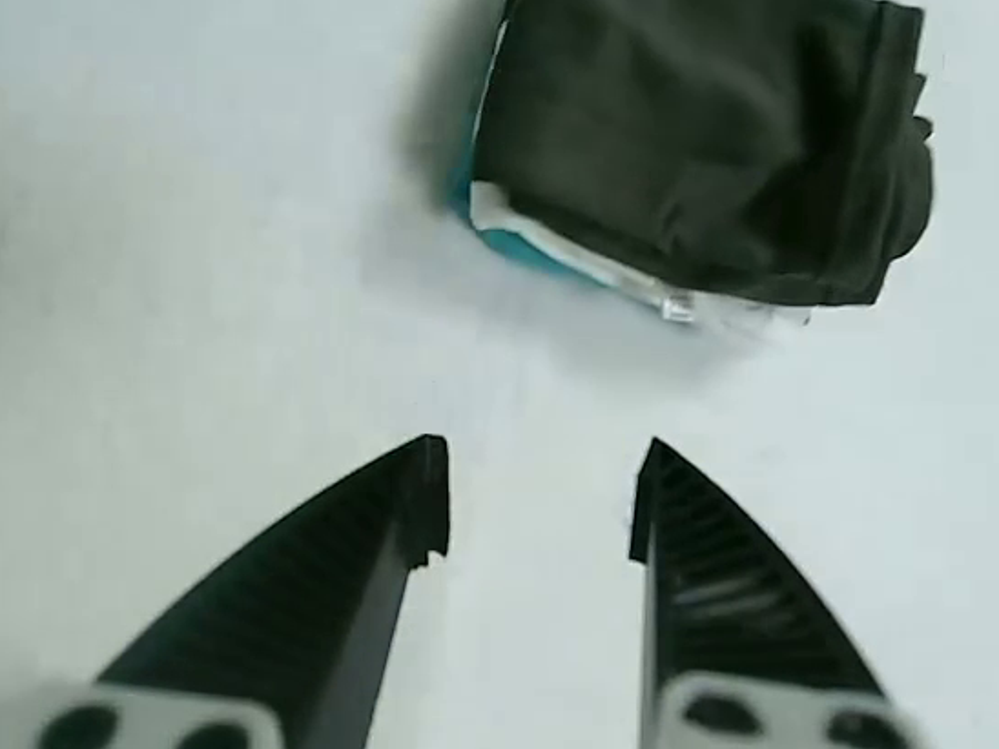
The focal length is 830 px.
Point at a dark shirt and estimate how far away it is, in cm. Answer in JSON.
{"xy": [711, 126], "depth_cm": 31.4}
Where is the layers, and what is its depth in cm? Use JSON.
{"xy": [507, 239], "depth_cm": 33.9}
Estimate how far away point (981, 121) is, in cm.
43.0
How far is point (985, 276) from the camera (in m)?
0.412
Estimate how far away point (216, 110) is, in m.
0.334
